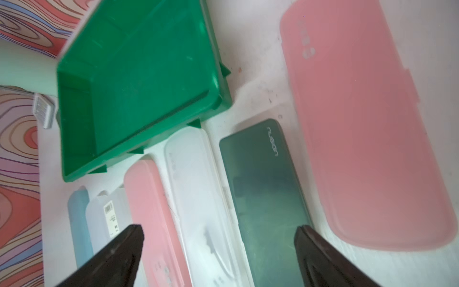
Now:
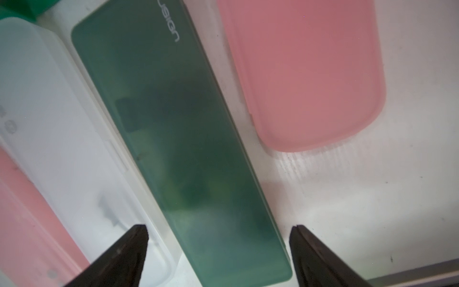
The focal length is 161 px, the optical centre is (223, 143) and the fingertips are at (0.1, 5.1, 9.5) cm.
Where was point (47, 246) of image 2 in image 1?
[170, 250]
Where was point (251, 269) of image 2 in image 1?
out of view
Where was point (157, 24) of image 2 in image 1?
[265, 145]
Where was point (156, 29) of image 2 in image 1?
[264, 147]
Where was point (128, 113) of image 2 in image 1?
[240, 188]
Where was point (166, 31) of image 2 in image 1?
[270, 149]
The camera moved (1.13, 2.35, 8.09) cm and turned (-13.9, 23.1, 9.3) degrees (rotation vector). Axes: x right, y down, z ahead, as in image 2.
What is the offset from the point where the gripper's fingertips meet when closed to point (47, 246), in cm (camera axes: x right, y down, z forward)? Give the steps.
In image 1: (170, 250)
Lens distortion: small
With the camera's turn undone = (170, 250) rotated by (13.9, -23.1, -9.3) degrees = (115, 229)
Disparity in x = 115 - 47 = 68 px
Pixels from centre = 115 - 223 = -108 px
Depth = (focal length * move right - pixels from centre * move ahead) / disparity = (161 * 1.13 - (-108) * 8.09) / 68 = (181.93 - (-873.72)) / 68 = 1055.65 / 68 = 15.5 cm
Right of the camera ≈ -17.0 cm
Down from the camera ≈ 9.3 cm
From the fingertips = (right, down, depth) - fingertips = (-17.0, 9.3, 15.5) - (0.1, 5.1, 9.5) = (-17.1, 4.2, 6.0) cm
Would closing now pinch that exact spot? no
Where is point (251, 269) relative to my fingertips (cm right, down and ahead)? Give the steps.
In image 1: out of view, so can't triangulate
Estimated depth ≈ 12.3 cm
Right of the camera ≈ 2.1 cm
Down from the camera ≈ 9.0 cm
From the fingertips = (right, down, depth) - fingertips = (2.1, 9.0, 12.3) - (0.1, 5.1, 9.5) = (2.0, 3.9, 2.8) cm
Would closing now pinch that exact spot? no
